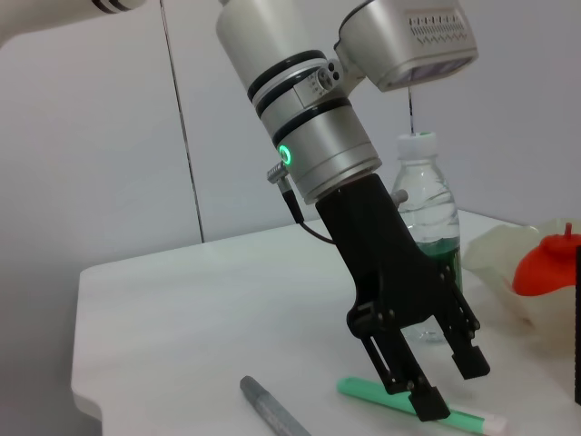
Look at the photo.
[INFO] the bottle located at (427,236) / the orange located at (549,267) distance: 11.5 centimeters
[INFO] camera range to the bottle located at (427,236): 44.9 centimeters
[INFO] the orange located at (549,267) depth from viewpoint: 47.3 centimeters
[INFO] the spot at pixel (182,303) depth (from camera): 64.5 centimeters
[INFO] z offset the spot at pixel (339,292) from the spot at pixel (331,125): 28.5 centimeters
